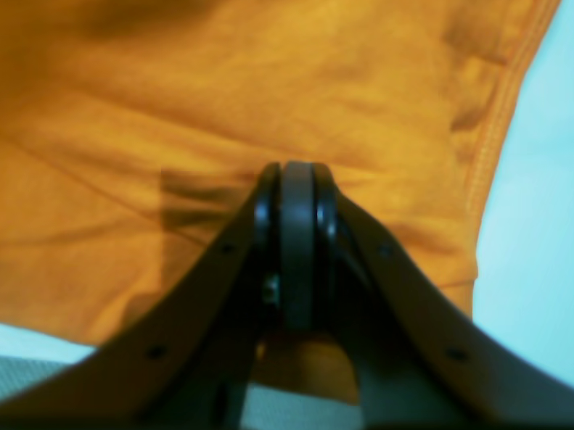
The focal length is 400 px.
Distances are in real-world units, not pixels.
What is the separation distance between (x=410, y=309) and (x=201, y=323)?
0.113 feet

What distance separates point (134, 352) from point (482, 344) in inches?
2.02

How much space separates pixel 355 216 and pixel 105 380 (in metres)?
0.06

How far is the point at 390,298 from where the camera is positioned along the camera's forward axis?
0.07m

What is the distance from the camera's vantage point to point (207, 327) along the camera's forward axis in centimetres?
6.3

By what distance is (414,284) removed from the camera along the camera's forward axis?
0.07 meters

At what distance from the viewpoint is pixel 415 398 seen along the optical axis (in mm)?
62

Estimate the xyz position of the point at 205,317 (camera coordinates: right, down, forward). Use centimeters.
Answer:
(-1.3, 1.7, 6.5)

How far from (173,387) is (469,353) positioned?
0.04 meters

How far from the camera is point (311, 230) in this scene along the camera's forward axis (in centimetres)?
9.0

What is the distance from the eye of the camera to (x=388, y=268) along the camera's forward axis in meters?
0.08

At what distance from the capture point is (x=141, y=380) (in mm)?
53

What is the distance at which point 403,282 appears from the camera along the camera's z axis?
73mm

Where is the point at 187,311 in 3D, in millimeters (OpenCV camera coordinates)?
(-16, 16, 67)

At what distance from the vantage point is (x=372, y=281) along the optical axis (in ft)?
0.25

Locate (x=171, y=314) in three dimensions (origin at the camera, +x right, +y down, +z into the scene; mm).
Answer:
(-19, 16, 67)
